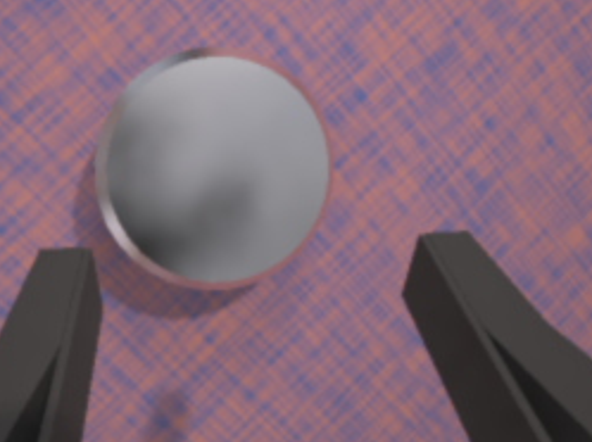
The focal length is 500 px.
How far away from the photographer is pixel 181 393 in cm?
21.3

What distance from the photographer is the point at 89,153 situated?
0.605ft

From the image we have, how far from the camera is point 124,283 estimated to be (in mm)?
198

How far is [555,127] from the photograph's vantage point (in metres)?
0.253

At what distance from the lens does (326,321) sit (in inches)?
9.08

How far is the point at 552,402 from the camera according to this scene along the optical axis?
0.071 metres

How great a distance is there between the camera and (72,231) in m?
0.187

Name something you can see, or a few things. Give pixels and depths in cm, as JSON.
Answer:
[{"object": "can", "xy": [215, 167], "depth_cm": 16.8}]
